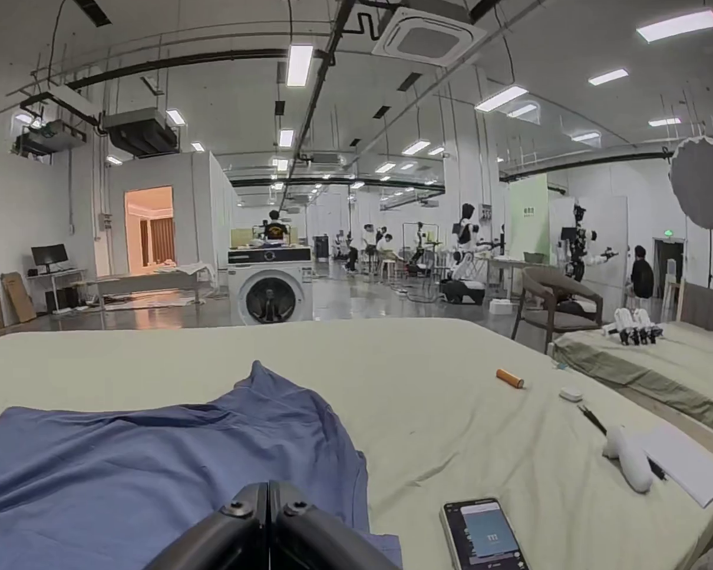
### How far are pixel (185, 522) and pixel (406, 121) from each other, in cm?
About 979.2 cm.

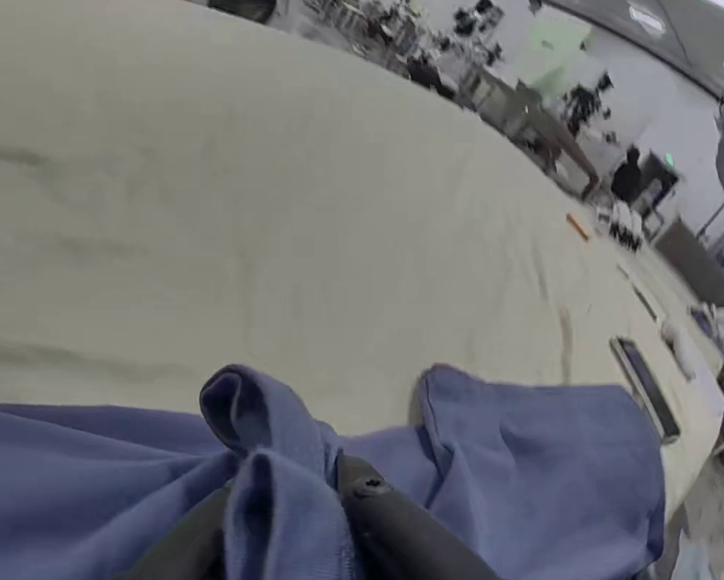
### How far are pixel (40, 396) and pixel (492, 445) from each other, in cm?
About 19.7 cm.

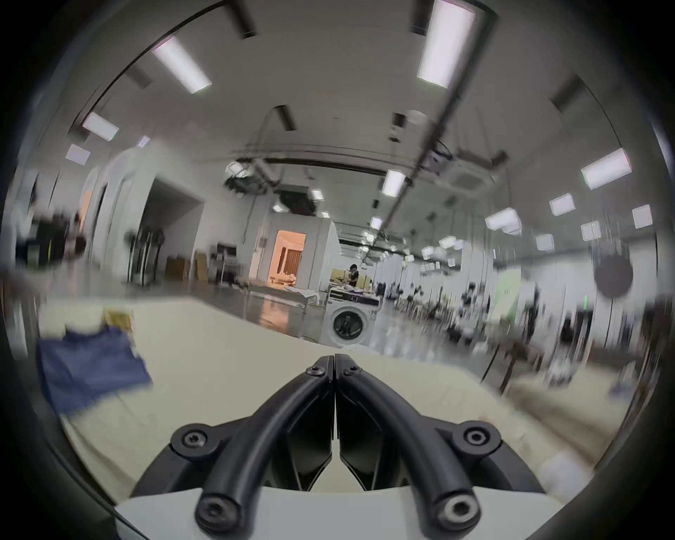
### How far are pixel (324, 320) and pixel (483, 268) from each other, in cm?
About 671.0 cm.

